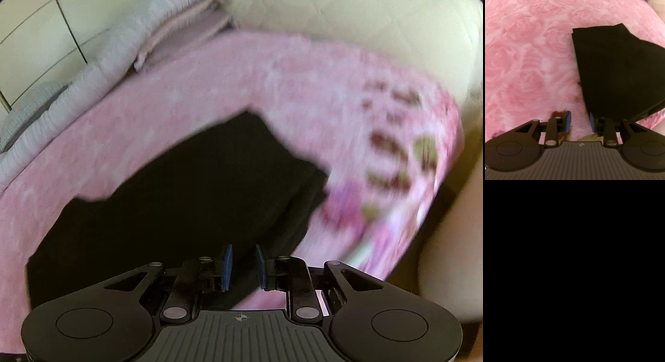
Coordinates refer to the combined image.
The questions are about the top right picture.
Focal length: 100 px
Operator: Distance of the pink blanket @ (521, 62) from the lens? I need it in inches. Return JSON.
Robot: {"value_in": 6.9}
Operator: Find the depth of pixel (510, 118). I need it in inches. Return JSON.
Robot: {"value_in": 5.8}
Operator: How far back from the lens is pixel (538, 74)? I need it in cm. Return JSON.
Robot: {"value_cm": 17.8}
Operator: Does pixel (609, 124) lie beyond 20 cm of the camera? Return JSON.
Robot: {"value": false}
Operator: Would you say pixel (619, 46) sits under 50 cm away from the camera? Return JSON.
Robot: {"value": true}
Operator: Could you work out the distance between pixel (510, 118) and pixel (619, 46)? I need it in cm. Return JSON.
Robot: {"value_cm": 27.7}
